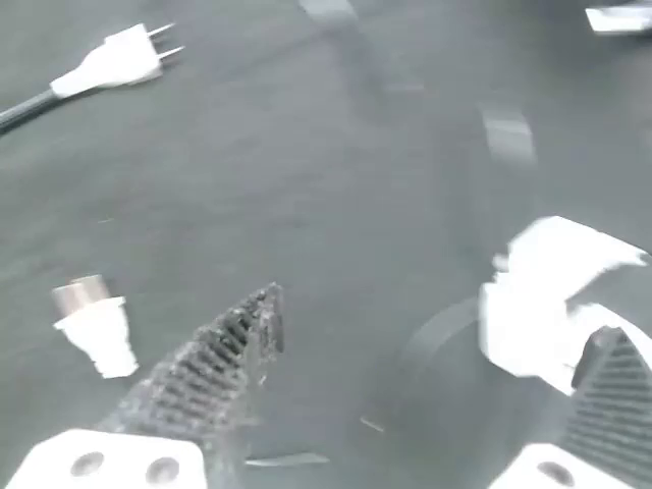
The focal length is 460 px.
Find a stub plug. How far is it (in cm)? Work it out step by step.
Pixel: (97, 331)
Opposite edges: (81, 277), (103, 377)
Span in the image = sqrt((103 - 81)**2 + (377 - 277)**2) = 102 px
Real span ~ 5.5 cm
Distance from the camera = focal length * real span / span in the image = 460 * 5.5 / 102 = 24.8 cm
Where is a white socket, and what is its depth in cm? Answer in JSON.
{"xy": [550, 306], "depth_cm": 30.6}
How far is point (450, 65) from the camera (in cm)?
31.2
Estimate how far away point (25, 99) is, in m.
0.251
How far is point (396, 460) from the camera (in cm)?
28.1
